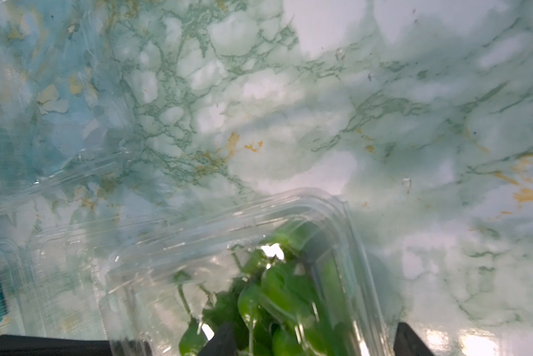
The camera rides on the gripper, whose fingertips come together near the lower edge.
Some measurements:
Which direction and how far sideways to align the fingertips with the empty container at (18, 87)?
(A) 276 millimeters left (B) 276 millimeters right
A
How far must you still advance to be level with the empty container at (18, 87)?
(A) 194 millimeters (B) 53 millimeters (C) 371 millimeters (D) 102 millimeters
A
